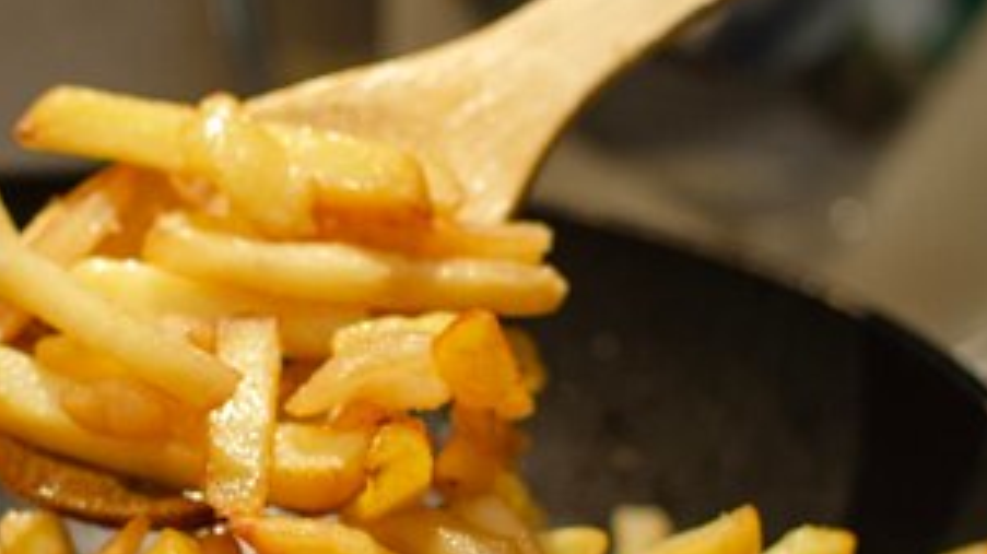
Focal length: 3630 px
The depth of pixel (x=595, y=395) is 0.673 m.
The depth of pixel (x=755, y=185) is 0.814 m.
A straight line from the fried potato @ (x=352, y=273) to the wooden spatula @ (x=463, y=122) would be 0.058 m long.
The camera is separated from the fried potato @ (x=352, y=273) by 0.562 m.
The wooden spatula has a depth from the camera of 0.609 m.
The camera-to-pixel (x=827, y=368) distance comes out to 0.637 m.
